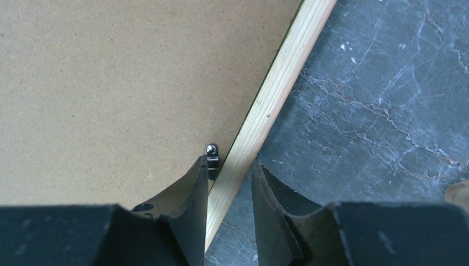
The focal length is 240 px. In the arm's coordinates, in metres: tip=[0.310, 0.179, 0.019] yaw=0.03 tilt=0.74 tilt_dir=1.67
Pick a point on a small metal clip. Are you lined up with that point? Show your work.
Small metal clip: at (212, 148)
Spot straight below the gripper: (231, 161)
Offset right in the image: about -0.012 m
Offset up in the image: about 0.007 m
Image right, in the arm's axes = (cos(yaw), sin(yaw)) = (cos(0.03), sin(0.03)) = (1.000, 0.030)
Image up, in the arm's axes = (-sin(yaw), cos(yaw)) = (-0.030, 1.000)
Move = offset right * image right + offset up * image up = -0.012 * (1.000, 0.030) + 0.007 * (-0.030, 1.000) = (-0.012, 0.007) m
Goal = tip + move = (0.310, 0.179) + (-0.012, 0.007) = (0.298, 0.186) m
Distance to move = sqrt((-0.012)^2 + 0.007^2) = 0.014 m
Lined up (within 0.02 m)? 0.014 < 0.02, so yes
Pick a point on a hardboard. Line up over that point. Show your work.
Hardboard: at (132, 75)
Spot straight below the gripper: (231, 161)
Offset right in the image: about -0.061 m
Offset up in the image: about 0.054 m
Image right, in the arm's axes = (cos(yaw), sin(yaw)) = (cos(0.03), sin(0.03)) = (1.000, 0.030)
Image up, in the arm's axes = (-sin(yaw), cos(yaw)) = (-0.030, 1.000)
Move = offset right * image right + offset up * image up = -0.061 * (1.000, 0.030) + 0.054 * (-0.030, 1.000) = (-0.063, 0.052) m
Goal = tip + move = (0.310, 0.179) + (-0.063, 0.052) = (0.247, 0.231) m
Distance to move = sqrt((-0.063)^2 + 0.052^2) = 0.082 m
Lined up to begin with (within 0.02 m)? 0.082 >= 0.02, so no
